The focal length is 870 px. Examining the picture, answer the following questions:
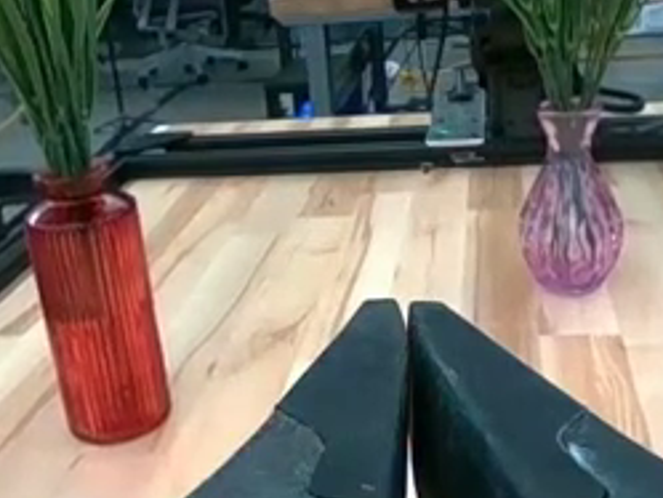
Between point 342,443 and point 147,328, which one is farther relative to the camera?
point 147,328

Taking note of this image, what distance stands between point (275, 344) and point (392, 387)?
416 mm

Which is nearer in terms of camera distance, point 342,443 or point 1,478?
point 342,443

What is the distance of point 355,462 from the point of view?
0.07m

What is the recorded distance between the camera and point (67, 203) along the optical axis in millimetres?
387

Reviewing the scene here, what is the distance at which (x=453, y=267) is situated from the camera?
1.852ft

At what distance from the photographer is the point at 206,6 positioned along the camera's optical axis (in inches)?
189.90

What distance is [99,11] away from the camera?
13.94 inches

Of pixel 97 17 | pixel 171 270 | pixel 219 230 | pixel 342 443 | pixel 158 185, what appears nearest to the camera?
pixel 342 443

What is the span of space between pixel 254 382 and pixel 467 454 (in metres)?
0.39

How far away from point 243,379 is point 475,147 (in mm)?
360

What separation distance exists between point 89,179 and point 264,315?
172mm

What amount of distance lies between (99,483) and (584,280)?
0.28 m

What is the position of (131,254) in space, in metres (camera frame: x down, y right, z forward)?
(0.002, -0.095, 0.407)

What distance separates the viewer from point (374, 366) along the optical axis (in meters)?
0.09

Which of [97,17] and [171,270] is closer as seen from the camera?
[97,17]

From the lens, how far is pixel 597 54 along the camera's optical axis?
17.62 inches

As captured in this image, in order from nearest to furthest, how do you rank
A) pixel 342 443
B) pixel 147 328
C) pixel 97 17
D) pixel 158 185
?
1. pixel 342 443
2. pixel 97 17
3. pixel 147 328
4. pixel 158 185

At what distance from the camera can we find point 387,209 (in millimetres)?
672

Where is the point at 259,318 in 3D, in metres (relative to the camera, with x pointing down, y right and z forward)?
(0.041, -0.044, 0.526)

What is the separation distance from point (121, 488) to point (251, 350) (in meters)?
0.13

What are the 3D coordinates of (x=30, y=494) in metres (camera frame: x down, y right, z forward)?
(0.109, -0.135, 0.390)

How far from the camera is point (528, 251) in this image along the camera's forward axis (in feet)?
1.64
